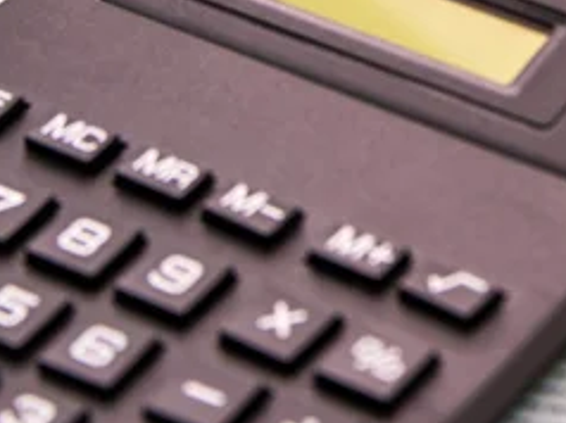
**Checking: how far is the number key seen at column 101, row 355 from the calculator button seen at column 205, row 402?**
1.9 centimeters

**In this picture, how far from the camera is the number key seen at column 101, row 355?**
47.4 centimeters

**What's the camera's distance to the calculator button seen at column 205, row 402?**
46.6 centimeters

**What depth would a depth sensor at the camera report for the yellow display screen?**
52.6 centimeters

